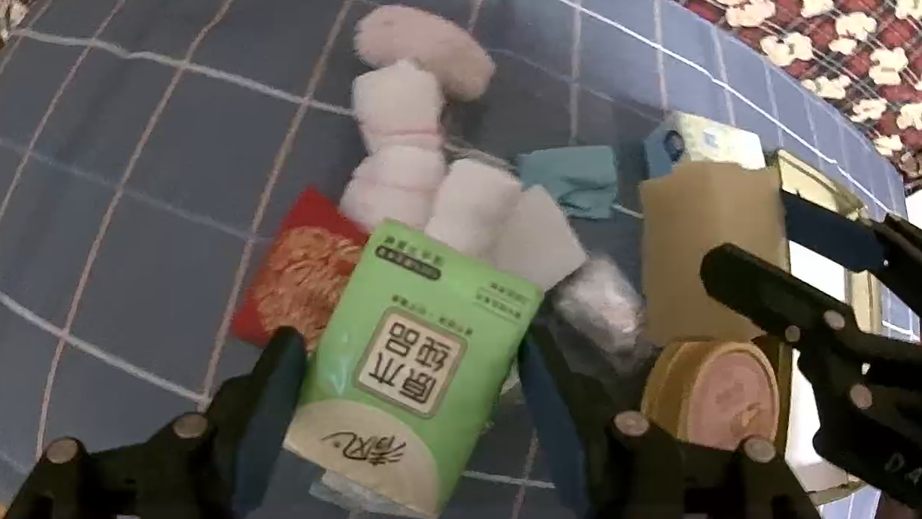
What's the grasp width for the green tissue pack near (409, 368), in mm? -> Best guess: 46 mm.
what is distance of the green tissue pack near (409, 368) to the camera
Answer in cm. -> Roughly 10.6 cm.
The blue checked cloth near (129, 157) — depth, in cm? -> It's 23.9 cm away.
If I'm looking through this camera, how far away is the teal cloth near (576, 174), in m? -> The depth is 0.274 m.
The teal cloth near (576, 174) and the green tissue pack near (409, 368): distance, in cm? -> 20.7 cm
